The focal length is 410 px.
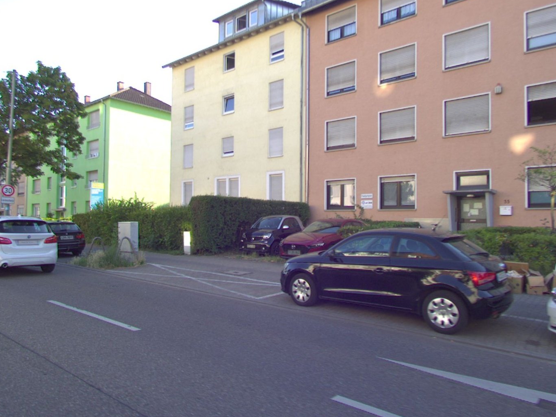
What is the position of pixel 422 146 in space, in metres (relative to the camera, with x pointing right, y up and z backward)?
(6.24, 2.60, -17.98)

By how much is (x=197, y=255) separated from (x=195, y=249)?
255 mm

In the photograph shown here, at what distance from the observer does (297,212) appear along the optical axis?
20.2 meters

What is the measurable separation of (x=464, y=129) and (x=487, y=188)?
2.86m

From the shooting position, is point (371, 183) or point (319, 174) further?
point (319, 174)

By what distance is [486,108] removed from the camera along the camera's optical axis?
16.6 m

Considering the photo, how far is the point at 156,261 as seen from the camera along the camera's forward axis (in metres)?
13.8

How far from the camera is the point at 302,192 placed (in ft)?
71.6

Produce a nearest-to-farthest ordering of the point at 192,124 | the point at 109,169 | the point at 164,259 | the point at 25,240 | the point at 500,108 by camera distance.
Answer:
the point at 25,240
the point at 164,259
the point at 500,108
the point at 192,124
the point at 109,169

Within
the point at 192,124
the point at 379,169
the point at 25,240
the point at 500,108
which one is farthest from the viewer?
the point at 192,124

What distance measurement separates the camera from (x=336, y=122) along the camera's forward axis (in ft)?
68.3

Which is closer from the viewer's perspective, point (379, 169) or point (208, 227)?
point (208, 227)

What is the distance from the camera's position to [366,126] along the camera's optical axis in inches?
773

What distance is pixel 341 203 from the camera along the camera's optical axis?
809 inches

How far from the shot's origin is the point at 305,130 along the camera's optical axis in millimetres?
21777

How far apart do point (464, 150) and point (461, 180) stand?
47.3 inches

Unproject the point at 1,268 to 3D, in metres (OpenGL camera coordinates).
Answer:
(-6.50, -1.39, -9.15)

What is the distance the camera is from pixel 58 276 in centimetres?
1030

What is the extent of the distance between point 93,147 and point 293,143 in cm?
2319

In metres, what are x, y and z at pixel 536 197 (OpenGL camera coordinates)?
(9.54, 0.42, -15.60)

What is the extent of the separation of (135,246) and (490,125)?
14123mm

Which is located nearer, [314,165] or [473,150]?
[473,150]

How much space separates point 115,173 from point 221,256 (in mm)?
23546
